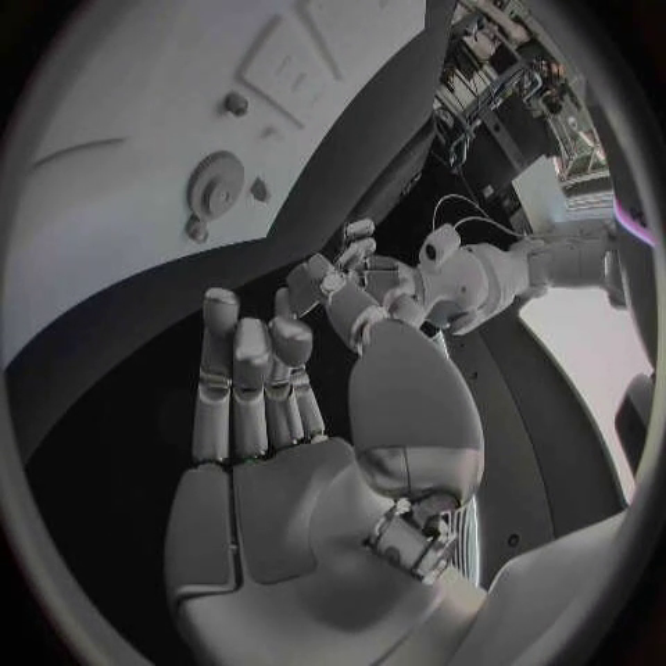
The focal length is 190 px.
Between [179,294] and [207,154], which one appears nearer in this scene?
[207,154]

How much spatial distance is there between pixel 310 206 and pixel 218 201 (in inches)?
10.84

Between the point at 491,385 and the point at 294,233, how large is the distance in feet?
7.617

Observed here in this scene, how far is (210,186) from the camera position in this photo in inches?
4.99

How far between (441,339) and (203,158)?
2822 millimetres

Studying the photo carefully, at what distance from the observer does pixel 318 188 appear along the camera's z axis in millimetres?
339

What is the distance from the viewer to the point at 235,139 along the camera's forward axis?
12.2 cm

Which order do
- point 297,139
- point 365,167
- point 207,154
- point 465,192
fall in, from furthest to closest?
point 465,192 > point 365,167 > point 297,139 > point 207,154

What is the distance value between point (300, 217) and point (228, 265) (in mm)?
184

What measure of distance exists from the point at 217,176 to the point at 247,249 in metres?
0.183

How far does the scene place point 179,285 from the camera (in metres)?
0.204

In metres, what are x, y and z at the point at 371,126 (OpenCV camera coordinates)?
(0.085, -0.326, 0.278)

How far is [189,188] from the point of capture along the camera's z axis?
0.120 meters

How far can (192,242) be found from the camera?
0.170m

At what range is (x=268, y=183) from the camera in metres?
0.213

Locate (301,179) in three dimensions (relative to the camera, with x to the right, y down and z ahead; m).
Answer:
(-0.043, -0.203, 0.268)

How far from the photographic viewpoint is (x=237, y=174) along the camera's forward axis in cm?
14.5

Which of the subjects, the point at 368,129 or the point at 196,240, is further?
the point at 368,129

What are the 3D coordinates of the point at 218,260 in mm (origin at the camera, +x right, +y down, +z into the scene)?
(-169, -89, 251)

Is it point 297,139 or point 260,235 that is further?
point 260,235

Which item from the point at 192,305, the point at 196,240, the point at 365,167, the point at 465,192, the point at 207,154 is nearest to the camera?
the point at 207,154

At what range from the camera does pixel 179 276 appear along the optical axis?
0.195m

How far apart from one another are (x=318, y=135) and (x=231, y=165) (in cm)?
14.2
